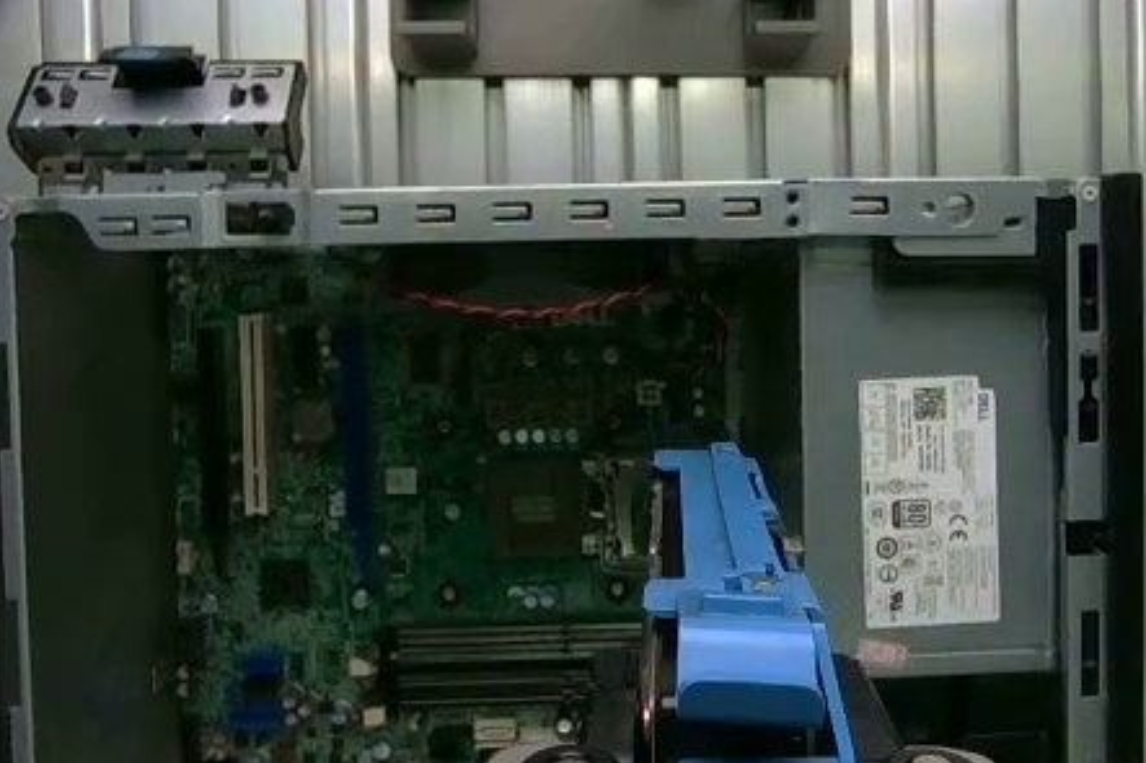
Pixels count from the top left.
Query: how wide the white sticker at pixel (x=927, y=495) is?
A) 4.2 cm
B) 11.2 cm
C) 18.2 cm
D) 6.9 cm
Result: A) 4.2 cm
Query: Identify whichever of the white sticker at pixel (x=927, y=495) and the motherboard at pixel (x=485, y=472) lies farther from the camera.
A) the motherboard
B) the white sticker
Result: A) the motherboard
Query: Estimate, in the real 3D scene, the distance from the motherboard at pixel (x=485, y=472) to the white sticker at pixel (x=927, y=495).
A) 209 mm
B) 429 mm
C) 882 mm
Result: A) 209 mm
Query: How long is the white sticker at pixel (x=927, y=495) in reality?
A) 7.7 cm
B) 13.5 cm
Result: A) 7.7 cm
